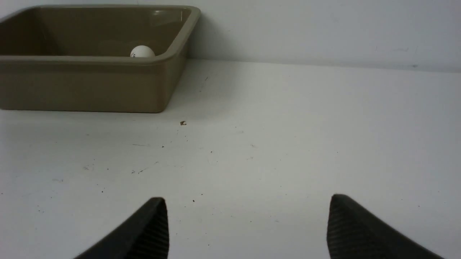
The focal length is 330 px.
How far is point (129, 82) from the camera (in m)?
0.40
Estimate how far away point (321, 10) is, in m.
0.52
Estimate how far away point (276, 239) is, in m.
0.28
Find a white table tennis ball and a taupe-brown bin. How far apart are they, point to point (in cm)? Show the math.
White table tennis ball: pixel (141, 49), depth ≈ 53.4 cm
Taupe-brown bin: pixel (69, 69), depth ≈ 39.5 cm
Offset across the image ≈ 7.6 cm
Depth offset = 53.4 − 39.5 = 13.9 cm
Total distance = √(offset across the image² + depth offset²) = √(7.6² + 13.9²) = 15.8 cm
